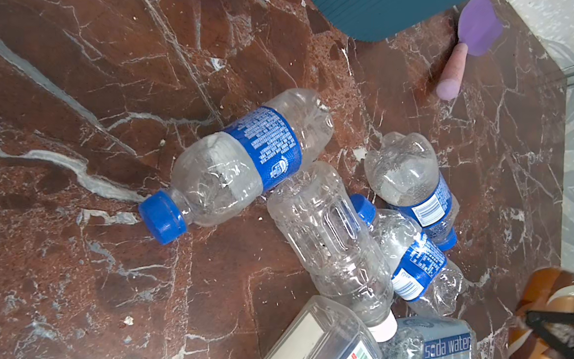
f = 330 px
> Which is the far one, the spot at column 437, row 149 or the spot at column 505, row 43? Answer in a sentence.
That would be the spot at column 505, row 43.
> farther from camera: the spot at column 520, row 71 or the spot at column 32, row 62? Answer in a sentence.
The spot at column 520, row 71 is more distant.
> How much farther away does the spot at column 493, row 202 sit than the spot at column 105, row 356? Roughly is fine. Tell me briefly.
By about 332 millimetres.
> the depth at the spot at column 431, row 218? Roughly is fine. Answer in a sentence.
It's about 344 millimetres away.
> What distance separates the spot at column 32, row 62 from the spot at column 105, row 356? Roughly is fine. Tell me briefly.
About 179 millimetres.
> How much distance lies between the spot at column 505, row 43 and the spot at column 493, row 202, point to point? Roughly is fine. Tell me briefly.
~255 millimetres
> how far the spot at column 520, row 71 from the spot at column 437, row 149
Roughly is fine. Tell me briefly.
Estimated: 305 millimetres.
